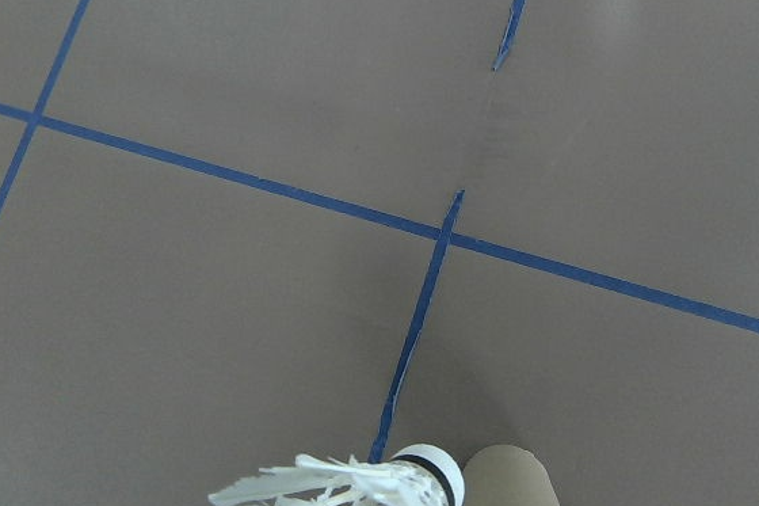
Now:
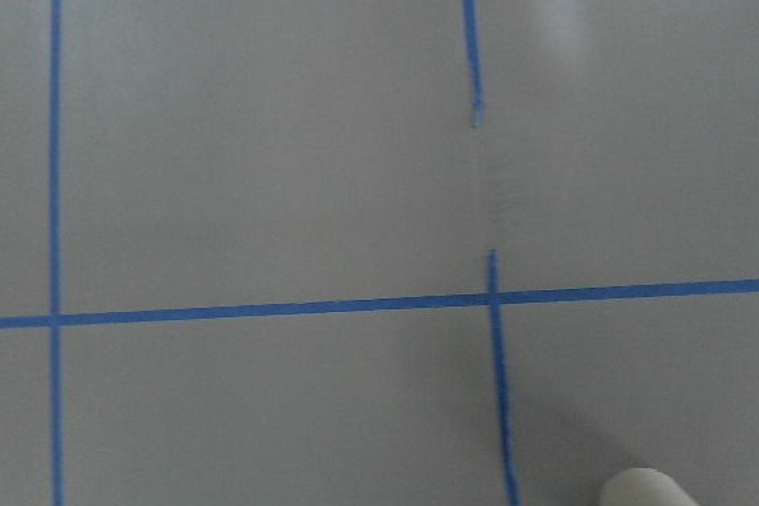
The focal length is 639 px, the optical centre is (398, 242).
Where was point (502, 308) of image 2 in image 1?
[449, 248]
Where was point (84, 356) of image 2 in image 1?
[47, 159]
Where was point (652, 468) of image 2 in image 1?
[531, 453]
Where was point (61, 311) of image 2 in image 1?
[44, 112]
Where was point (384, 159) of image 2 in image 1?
[392, 71]
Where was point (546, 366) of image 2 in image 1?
[469, 319]
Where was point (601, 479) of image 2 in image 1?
[480, 447]
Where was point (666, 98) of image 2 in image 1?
[685, 102]
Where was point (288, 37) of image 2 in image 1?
out of view
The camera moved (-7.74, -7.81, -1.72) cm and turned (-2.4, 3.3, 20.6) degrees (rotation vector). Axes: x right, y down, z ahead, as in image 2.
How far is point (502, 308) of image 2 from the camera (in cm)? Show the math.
Same point in image 1: (449, 248)
Lens distortion: small
With the camera's turn undone = (449, 248) rotated by (2.4, -3.3, -20.6) degrees = (407, 210)
Disparity in y = 210 − 308 = -98 px
Pixels from centre = 210 − 242 = -32 px
Depth = (focal length × move down − pixels from centre × move ahead) / disparity = (639 × (-7.81) − (-32) × (-1.72)) / (-98) = (-4990.59 − 55.04) / (-98) = -5045.63 / (-98) = 51.5 cm
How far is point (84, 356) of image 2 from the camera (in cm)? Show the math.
Same point in image 1: (47, 159)
Lens distortion: small
With the camera's turn undone = (47, 159) rotated by (2.4, -3.3, -20.6) degrees = (-15, 270)
Disparity in x = -15 − 84 = -99 px
Pixels from centre = -15 − 398 = -413 px
Depth = (focal length × move right − pixels from centre × move ahead) / disparity = (639 × (-7.74) − (-413) × (-1.72)) / (-99) = (-4945.86 − 710.36) / (-99) = -5656.22 / (-99) = 57.1 cm
